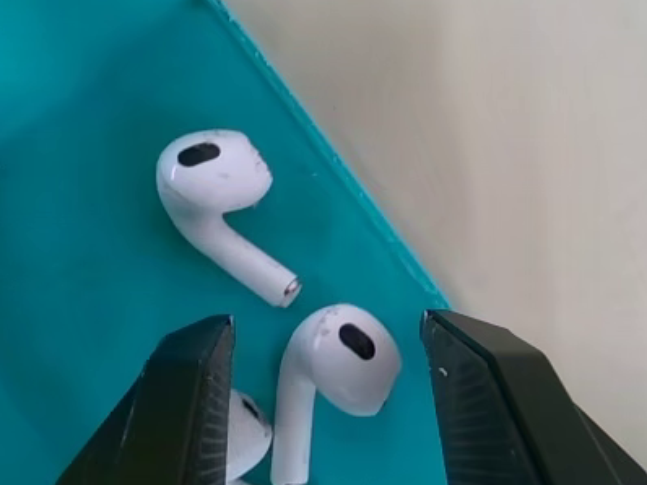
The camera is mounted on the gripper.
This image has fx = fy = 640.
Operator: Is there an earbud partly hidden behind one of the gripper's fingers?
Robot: Yes, one is partly hidden behind the left finger.
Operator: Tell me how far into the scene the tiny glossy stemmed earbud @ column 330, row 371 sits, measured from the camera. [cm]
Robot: 11.5
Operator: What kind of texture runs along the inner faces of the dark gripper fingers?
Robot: Fine parallel ridges
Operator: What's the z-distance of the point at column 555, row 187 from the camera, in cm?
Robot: 13.7
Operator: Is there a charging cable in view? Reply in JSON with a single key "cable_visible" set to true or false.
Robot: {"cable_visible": false}
